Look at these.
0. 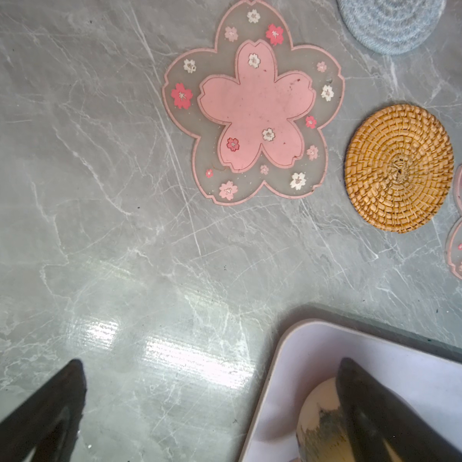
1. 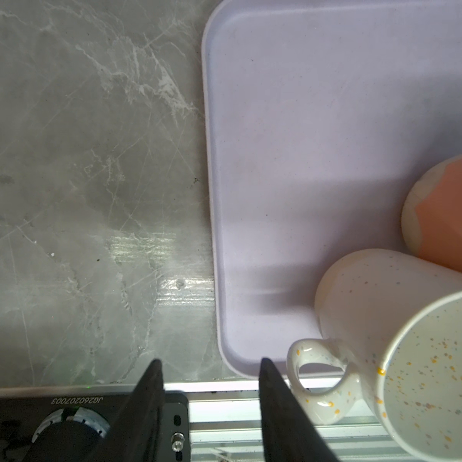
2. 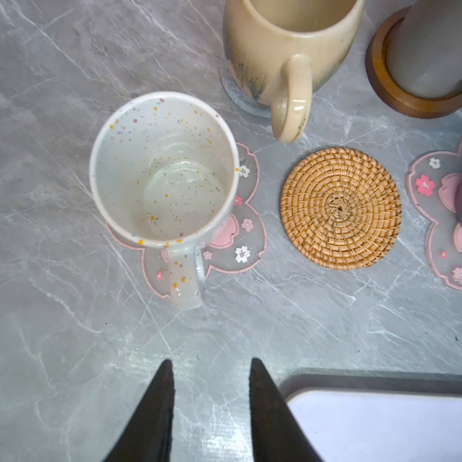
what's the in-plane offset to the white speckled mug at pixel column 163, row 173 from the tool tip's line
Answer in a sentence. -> The sideways and vertical offset from the gripper's axis to the white speckled mug at pixel column 163, row 173 is 0.047 m to the left and 0.020 m up.
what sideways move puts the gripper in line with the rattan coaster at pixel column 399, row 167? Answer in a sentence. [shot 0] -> Laterally, the rattan coaster at pixel column 399, row 167 lies away from the gripper tips by 0.170 m to the right.
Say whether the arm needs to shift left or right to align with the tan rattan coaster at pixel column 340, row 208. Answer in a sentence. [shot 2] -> With the gripper as reference, the tan rattan coaster at pixel column 340, row 208 sits to the right.
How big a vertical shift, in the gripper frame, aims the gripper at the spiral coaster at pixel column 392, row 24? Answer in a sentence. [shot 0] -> Viewed through the wrist-mounted camera, the spiral coaster at pixel column 392, row 24 is displaced vertically from the gripper's boresight by 0.133 m up.
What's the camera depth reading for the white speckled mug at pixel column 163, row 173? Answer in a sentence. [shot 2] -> From where the picture was taken, the white speckled mug at pixel column 163, row 173 is about 0.246 m away.
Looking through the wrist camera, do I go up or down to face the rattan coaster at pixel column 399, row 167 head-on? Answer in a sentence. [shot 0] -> In the camera picture, the jaws need to travel toward the rattan coaster at pixel column 399, row 167 by going up.
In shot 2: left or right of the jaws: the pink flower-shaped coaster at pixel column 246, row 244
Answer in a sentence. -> In the photo, the pink flower-shaped coaster at pixel column 246, row 244 is found to the right of the gripper.
